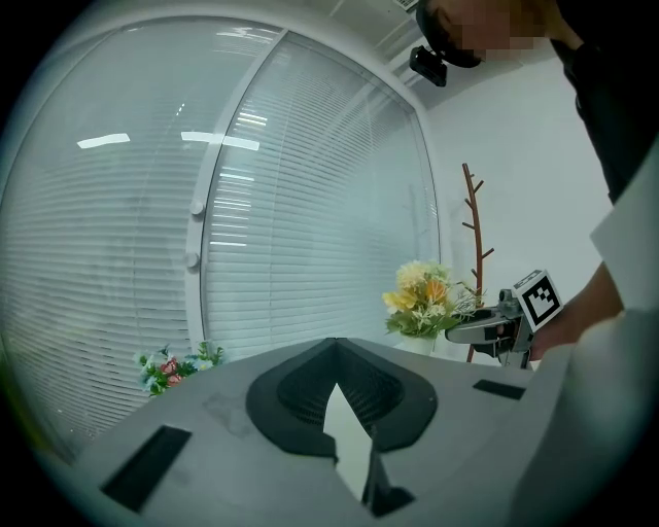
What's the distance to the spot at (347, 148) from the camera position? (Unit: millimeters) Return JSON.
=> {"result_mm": 461}
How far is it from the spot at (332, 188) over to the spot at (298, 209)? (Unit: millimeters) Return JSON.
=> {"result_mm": 129}
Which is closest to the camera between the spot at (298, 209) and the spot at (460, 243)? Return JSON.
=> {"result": "spot at (298, 209)"}
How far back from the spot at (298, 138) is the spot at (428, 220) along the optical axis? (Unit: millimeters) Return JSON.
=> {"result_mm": 367}
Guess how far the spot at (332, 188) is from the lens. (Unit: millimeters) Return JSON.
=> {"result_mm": 427}
